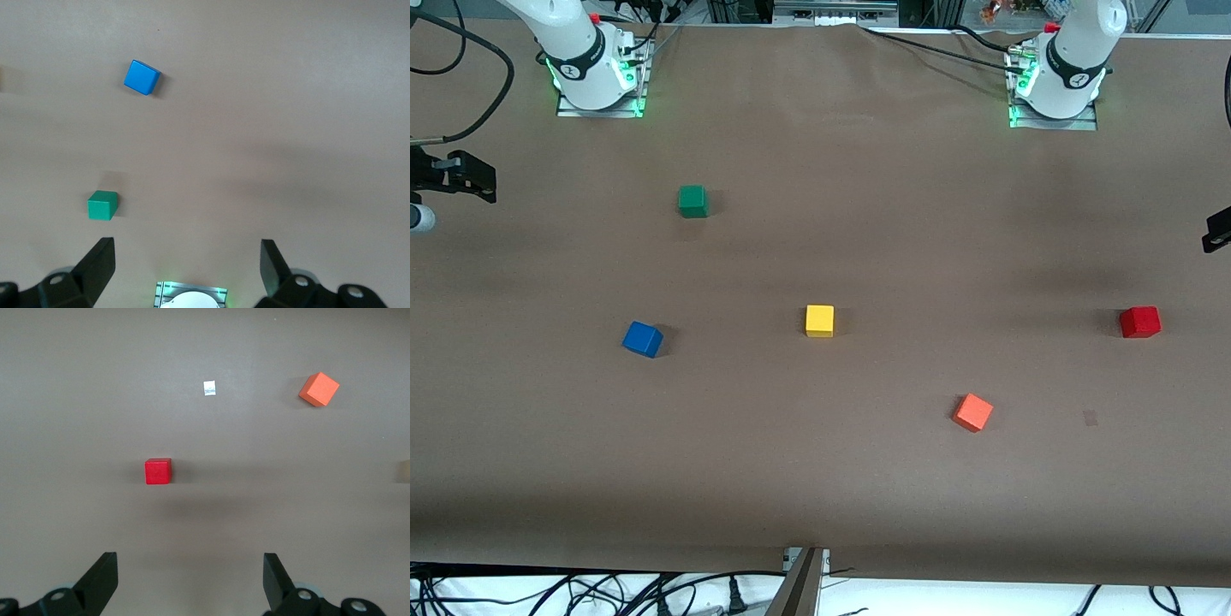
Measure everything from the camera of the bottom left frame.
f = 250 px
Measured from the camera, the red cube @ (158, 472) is 52.3 centimetres away.
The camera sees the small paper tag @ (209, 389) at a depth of 54.1 centimetres.
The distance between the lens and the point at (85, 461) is 57.0 centimetres.
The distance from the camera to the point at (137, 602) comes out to 64.3 centimetres.
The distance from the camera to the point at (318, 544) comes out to 61.4 centimetres.
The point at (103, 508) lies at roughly 59.3 centimetres from the camera.
